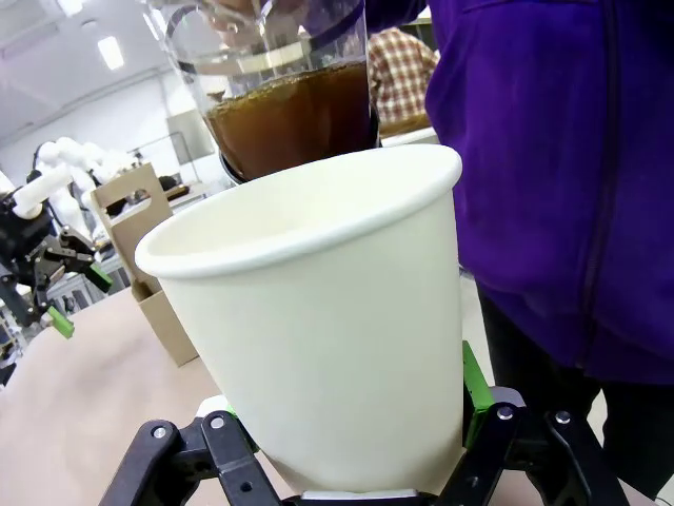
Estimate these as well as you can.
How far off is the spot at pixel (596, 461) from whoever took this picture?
About 0.068 meters.
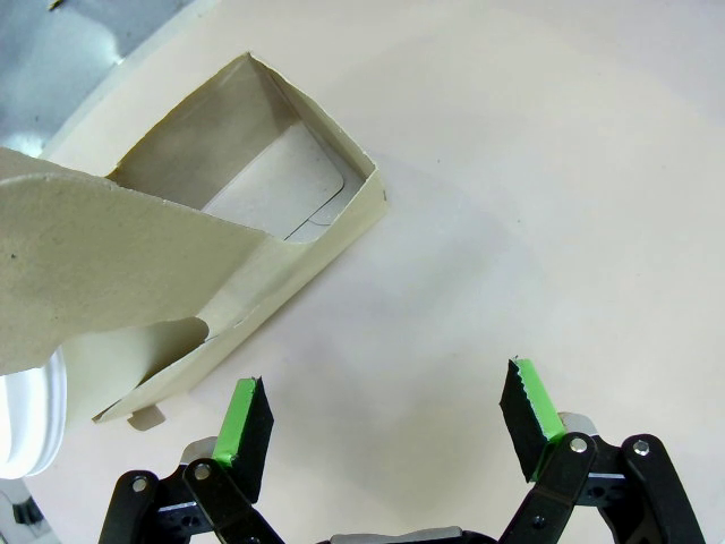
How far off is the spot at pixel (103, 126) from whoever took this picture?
About 0.278 meters.
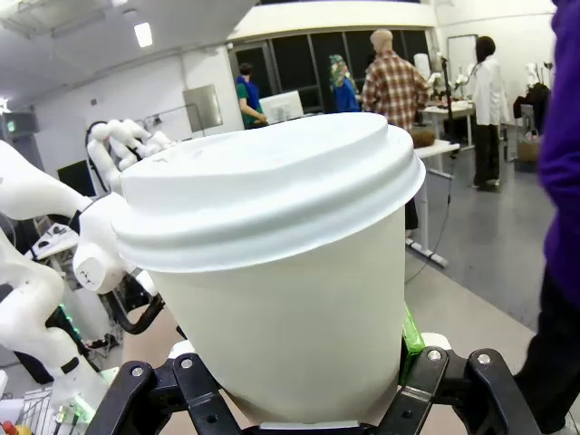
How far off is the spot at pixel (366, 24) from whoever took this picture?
About 5.914 meters.
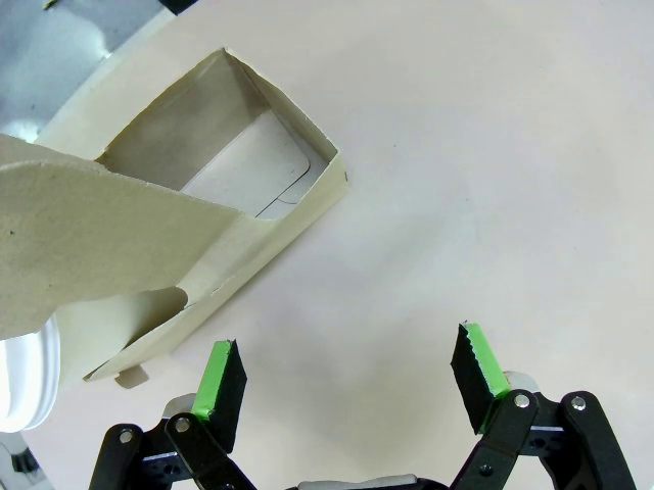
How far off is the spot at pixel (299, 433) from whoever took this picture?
About 0.237 meters.
